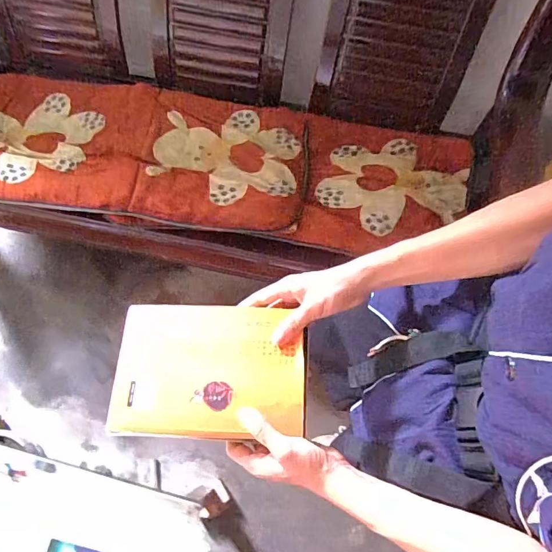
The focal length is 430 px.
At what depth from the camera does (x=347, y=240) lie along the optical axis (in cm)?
112.3

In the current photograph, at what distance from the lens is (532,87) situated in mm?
1168

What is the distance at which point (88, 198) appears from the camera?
1.100 m

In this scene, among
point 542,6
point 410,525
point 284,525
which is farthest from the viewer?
point 284,525

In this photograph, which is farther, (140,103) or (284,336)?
(140,103)

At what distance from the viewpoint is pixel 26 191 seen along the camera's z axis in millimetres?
1103

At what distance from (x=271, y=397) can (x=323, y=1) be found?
1.086m

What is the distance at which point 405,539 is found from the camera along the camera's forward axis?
38.4cm

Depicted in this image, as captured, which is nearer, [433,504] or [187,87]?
[433,504]

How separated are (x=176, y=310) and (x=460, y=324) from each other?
32.1 cm

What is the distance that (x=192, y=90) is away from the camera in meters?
1.286

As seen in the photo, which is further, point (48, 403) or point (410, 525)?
point (48, 403)

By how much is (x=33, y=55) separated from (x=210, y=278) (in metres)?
0.873

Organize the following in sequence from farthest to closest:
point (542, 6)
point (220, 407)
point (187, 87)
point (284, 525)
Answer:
point (187, 87) → point (284, 525) → point (542, 6) → point (220, 407)

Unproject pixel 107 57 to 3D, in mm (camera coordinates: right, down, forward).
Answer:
(-527, -672, 1340)

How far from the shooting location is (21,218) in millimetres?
1170

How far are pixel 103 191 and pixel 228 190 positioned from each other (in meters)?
0.327

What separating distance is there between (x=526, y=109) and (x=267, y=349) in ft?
3.692

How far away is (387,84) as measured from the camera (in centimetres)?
126.1

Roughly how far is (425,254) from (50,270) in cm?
134.4

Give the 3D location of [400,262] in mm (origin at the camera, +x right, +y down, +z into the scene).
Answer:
(132, -13, 465)

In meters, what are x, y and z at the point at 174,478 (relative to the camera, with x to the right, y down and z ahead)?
(-0.294, 0.584, 1.177)

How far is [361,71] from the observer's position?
1.201m
